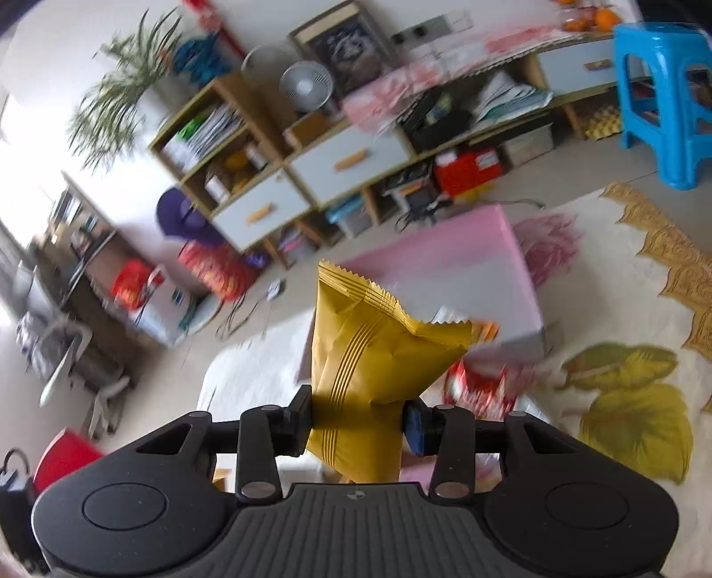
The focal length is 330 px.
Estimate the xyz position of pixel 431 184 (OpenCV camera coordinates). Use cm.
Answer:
(25.8, -45.4, 107.5)

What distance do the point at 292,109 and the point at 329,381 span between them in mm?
1180

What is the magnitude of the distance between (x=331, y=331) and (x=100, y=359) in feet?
8.094

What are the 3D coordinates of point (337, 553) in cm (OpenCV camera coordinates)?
(-0.3, 3.6, 4.1)

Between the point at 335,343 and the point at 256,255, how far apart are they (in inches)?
53.46

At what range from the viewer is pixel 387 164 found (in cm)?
102.3

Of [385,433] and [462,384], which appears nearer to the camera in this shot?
[385,433]

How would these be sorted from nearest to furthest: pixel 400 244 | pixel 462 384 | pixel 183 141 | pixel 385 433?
1. pixel 385 433
2. pixel 462 384
3. pixel 400 244
4. pixel 183 141

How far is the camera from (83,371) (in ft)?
5.267

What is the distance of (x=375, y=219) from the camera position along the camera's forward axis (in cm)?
121.1

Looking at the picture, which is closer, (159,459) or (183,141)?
(159,459)

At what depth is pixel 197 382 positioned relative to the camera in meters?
1.282

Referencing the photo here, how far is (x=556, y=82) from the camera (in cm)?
72.8

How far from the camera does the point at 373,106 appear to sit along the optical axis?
0.884 metres

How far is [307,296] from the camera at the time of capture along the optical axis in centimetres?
118.4

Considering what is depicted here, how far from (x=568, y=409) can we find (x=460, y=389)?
0.095 m

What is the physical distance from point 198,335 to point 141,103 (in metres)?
1.142

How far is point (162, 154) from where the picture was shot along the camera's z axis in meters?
0.984

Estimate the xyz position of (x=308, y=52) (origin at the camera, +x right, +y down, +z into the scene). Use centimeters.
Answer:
(-18.0, -96.0, 92.1)

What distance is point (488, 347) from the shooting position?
250mm

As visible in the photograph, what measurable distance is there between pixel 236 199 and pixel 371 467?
3.930ft

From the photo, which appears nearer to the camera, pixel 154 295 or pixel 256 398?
pixel 256 398

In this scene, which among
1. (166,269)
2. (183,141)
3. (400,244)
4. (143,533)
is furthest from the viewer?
(166,269)
